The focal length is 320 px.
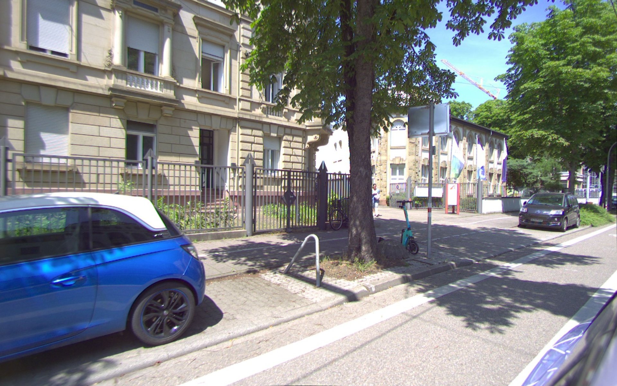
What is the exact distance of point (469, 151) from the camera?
106 ft

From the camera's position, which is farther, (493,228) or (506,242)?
(493,228)

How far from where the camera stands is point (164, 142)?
13401mm

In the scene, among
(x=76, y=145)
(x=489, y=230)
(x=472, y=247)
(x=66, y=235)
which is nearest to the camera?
(x=66, y=235)

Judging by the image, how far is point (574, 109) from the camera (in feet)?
55.6

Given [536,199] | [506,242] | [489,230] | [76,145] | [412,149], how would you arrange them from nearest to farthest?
[506,242]
[76,145]
[489,230]
[536,199]
[412,149]

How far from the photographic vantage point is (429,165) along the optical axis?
89.5 ft

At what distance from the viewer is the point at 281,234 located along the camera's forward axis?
957 centimetres

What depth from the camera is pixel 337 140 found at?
3860 centimetres

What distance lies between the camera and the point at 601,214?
17.5 meters

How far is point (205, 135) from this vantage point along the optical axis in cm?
1658

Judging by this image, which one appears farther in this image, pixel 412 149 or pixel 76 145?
pixel 412 149

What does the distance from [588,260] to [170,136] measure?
14211 mm

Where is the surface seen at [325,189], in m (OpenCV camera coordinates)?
(0.75, -0.01, 11.19)

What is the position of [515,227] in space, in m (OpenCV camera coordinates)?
(9.22, 1.59, 13.89)

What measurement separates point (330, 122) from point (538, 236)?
9.79 m

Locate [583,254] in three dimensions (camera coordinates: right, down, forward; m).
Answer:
(7.00, 1.58, 8.00)

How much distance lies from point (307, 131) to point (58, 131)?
11.3 metres

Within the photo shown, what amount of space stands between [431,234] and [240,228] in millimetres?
6367

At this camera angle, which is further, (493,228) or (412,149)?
(412,149)

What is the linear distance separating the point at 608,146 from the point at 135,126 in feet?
112

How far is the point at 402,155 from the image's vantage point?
25.9 metres

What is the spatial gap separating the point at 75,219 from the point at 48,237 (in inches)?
9.3
